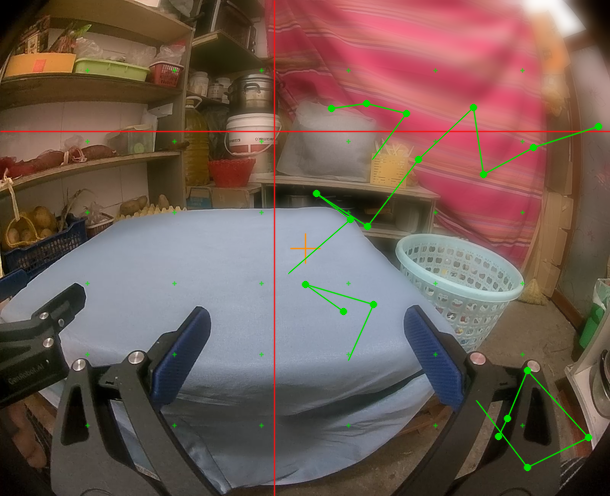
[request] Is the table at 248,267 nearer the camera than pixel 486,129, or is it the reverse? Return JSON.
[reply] {"answer": "table at 248,267"}
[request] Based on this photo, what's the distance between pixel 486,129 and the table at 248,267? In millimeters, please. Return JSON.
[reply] {"answer_mm": 1447}
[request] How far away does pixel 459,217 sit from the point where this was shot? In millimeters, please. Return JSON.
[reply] {"answer_mm": 1149}
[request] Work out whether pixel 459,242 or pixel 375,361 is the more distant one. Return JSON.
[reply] {"answer": "pixel 459,242"}
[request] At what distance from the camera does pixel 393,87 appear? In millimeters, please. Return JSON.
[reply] {"answer_mm": 1011}
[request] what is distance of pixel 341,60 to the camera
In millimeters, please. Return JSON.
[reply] {"answer_mm": 1019}
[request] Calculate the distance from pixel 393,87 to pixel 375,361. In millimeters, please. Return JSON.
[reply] {"answer_mm": 1324}
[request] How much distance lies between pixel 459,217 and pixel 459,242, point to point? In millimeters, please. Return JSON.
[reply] {"answer_mm": 917}
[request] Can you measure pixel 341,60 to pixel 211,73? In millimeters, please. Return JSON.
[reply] {"answer_mm": 822}
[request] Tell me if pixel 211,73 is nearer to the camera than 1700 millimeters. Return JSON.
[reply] {"answer": true}
